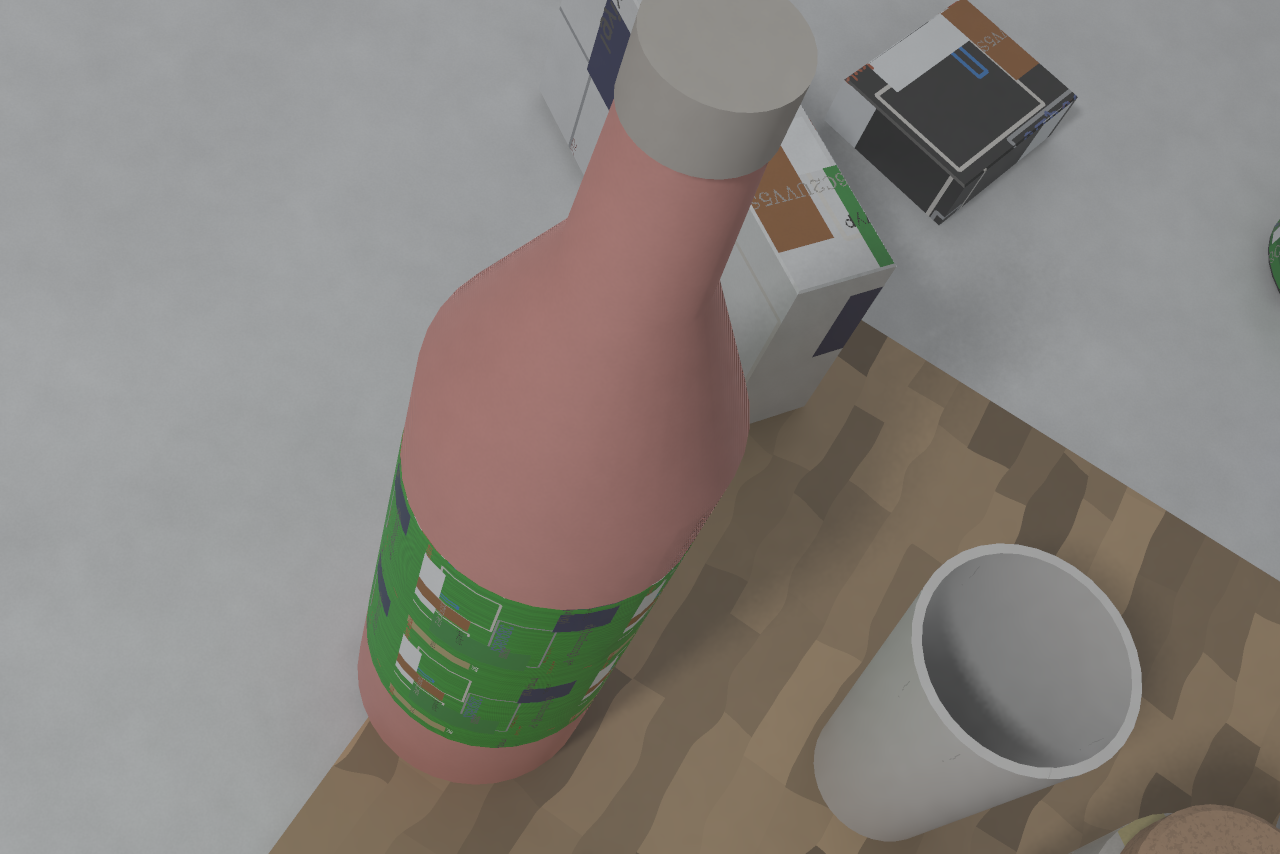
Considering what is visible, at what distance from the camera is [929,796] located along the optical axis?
1.461ft

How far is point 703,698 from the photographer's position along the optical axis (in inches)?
20.26

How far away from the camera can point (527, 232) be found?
59.1 cm

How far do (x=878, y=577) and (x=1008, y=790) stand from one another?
0.14 metres

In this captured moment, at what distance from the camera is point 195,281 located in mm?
548

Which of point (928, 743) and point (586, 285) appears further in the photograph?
point (928, 743)

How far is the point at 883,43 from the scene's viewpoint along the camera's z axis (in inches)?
26.94

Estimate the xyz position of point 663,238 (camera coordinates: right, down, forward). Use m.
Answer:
(0.004, -0.033, 0.267)

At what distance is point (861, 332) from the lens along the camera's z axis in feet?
1.98

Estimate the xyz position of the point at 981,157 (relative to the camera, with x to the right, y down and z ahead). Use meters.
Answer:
(0.140, -0.110, 0.627)

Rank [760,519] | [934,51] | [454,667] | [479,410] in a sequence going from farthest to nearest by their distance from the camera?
[934,51] > [760,519] > [454,667] > [479,410]

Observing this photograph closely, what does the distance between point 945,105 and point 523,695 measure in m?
0.34

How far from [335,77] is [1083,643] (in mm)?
358

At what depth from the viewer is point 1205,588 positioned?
58.2 cm

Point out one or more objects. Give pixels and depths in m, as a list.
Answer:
- box [949, 109]: 0.635 m
- cup [997, 679]: 0.483 m

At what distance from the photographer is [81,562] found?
49.0 cm

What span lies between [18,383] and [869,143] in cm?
34.6

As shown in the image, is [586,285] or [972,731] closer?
[586,285]
